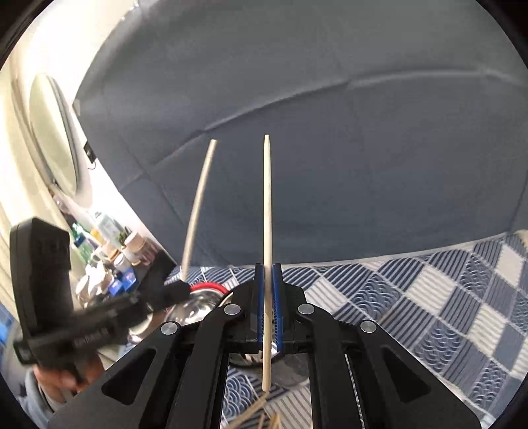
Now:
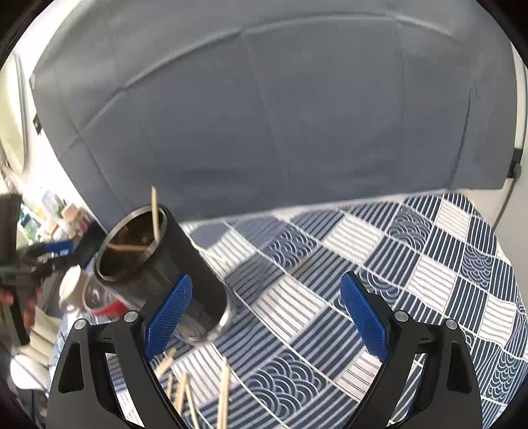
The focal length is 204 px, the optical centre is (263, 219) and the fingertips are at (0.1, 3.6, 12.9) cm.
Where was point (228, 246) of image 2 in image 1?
[319, 294]
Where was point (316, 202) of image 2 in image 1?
[400, 252]
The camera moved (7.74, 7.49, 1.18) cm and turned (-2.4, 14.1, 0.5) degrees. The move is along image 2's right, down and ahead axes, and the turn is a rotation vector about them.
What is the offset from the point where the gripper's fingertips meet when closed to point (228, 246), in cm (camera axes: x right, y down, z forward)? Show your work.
In image 1: (319, 294)
Lens distortion: too large to triangulate
Depth ≈ 35.5 cm
Right of the camera = (x - centre x) · depth / focal length = (228 - 263) · 35.5 / 204 = -6.1 cm
Down from the camera = (y - centre y) · depth / focal length = (246 - 219) · 35.5 / 204 = 4.7 cm
From the fingertips = (right, down, depth) - fingertips = (-6.1, 4.7, 35.5) - (0.1, 3.6, 12.9) = (-6.2, 1.1, 22.6) cm
Between the fingers? no
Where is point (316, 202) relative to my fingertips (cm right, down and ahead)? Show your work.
In image 1: (400, 252)
Lens distortion: too large to triangulate
Depth ≈ 36.0 cm
Right of the camera ≈ 9.7 cm
Down from the camera ≈ -3.1 cm
From the fingertips = (right, down, depth) - fingertips = (9.7, -3.1, 36.0) - (0.1, 3.6, 12.9) = (9.6, -6.7, 23.1) cm
Between the fingers? no
